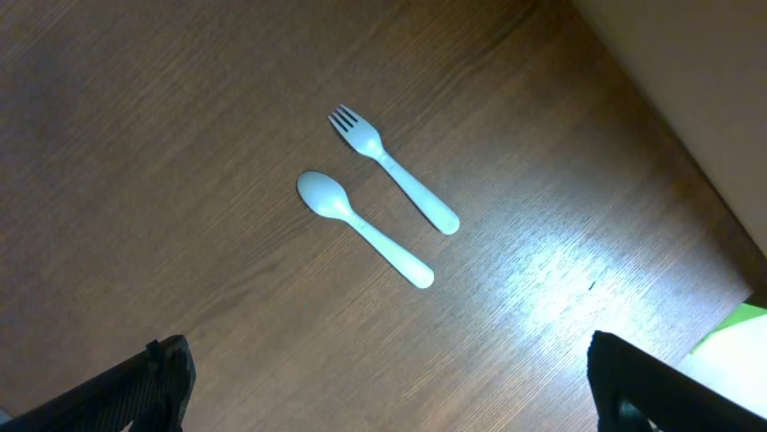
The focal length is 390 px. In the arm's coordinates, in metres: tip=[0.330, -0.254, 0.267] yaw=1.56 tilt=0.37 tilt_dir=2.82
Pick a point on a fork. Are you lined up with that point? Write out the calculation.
Fork: pixel (352, 126)
Going straight down, the gripper lands at: (346, 229)
Gap right in the picture ≈ 0.005 m
Gap up in the picture ≈ 0.095 m
Picture right, in the arm's axes = (cos(yaw), sin(yaw)) = (cos(1.56), sin(1.56)) = (0.011, 1.000)
Picture up, in the arm's axes = (-sin(yaw), cos(yaw)) = (-1.000, 0.011)
Move = gap right · picture right + gap up · picture up = 0.005 · (0.011, 1.000) + 0.095 · (-1.000, 0.011) = (-0.095, 0.006) m
Goal = tip + move = (0.330, -0.254) + (-0.095, 0.006) = (0.235, -0.248) m
Length of the move = √((-0.095)² + 0.006²) = 0.095 m
Lined up (within 0.02 m)? 0.095 ≥ 0.02, so no
